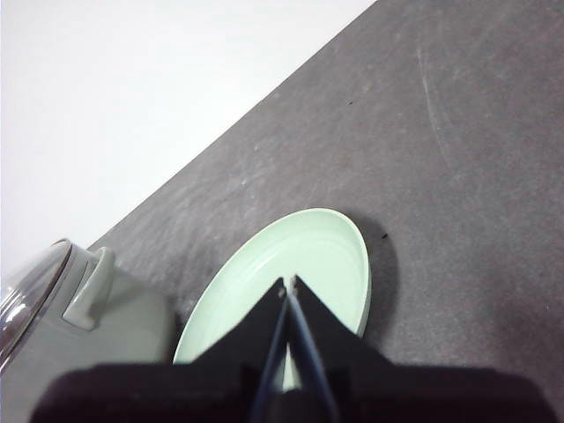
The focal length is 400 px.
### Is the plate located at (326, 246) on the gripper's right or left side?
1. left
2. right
2

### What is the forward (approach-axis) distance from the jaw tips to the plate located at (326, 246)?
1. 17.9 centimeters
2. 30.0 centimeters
1

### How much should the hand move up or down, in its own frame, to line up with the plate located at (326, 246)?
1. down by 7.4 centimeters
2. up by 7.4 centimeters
1

